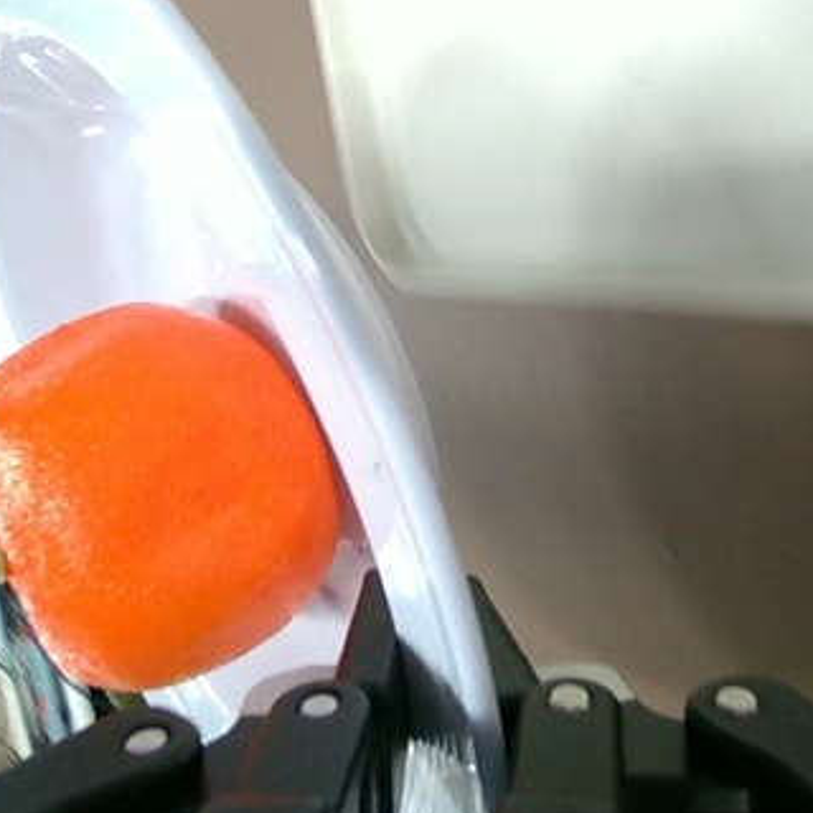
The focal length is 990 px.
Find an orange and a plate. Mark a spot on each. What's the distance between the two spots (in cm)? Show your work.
Orange: pixel (148, 463), depth ≈ 15.4 cm
Plate: pixel (92, 163), depth ≈ 20.4 cm
Offset in the image plane ≈ 6.0 cm
Depth offset = 20.4 − 15.4 = 5.0 cm
Distance = √(offset in the image plane² + depth offset²) = √(6.0² + 5.0²) = 7.8 cm
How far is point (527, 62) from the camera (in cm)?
30.1
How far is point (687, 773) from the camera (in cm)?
10.3
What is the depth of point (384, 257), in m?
0.383
